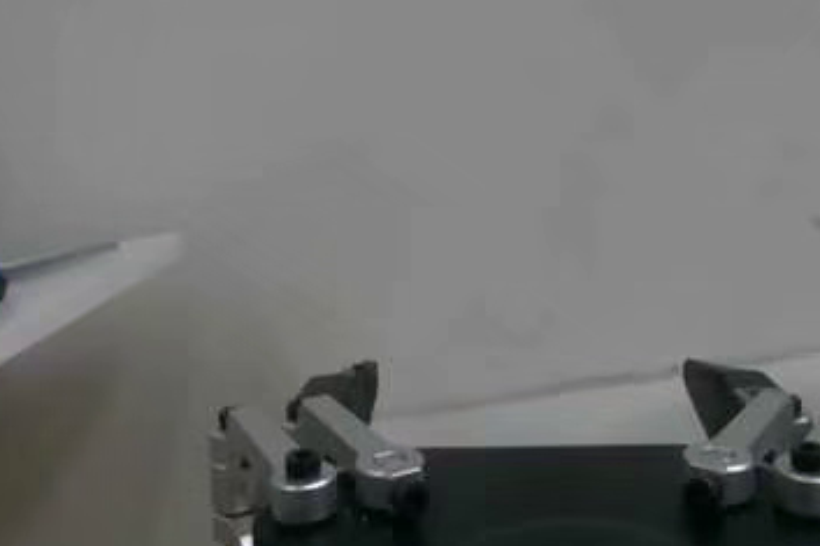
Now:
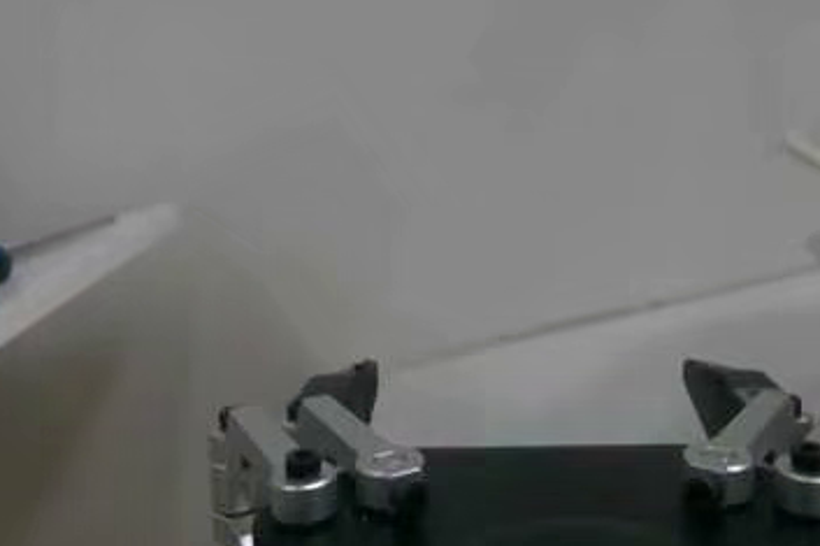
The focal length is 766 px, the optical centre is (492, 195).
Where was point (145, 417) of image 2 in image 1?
[131, 447]
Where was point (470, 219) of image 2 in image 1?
[481, 267]
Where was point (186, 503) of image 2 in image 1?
[166, 541]
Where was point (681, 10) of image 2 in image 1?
[710, 70]
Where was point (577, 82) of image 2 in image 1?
[599, 135]
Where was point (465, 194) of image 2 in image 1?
[478, 241]
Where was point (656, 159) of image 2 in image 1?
[675, 219]
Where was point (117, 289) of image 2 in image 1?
[114, 313]
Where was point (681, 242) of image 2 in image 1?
[696, 306]
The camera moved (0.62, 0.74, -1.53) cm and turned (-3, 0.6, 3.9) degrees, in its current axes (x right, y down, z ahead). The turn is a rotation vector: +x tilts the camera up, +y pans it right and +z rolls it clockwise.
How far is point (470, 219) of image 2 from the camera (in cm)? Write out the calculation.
Match in image 1: (481, 267)
Lens distortion: small
Corrected for the turn = (481, 267) rotated by (3, -0.6, -3.9) degrees = (477, 228)
Parallax in y = 228 - 219 = 9 px, too small to triangulate
Depth ≈ 68.1 cm
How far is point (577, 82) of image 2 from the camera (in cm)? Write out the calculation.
Match in image 1: (599, 135)
Lens distortion: small
Corrected for the turn = (599, 135) rotated by (3, -0.6, -3.9) degrees = (586, 88)
Parallax in x = 586 - 577 = 9 px, too small to triangulate
Depth ≈ 65.3 cm
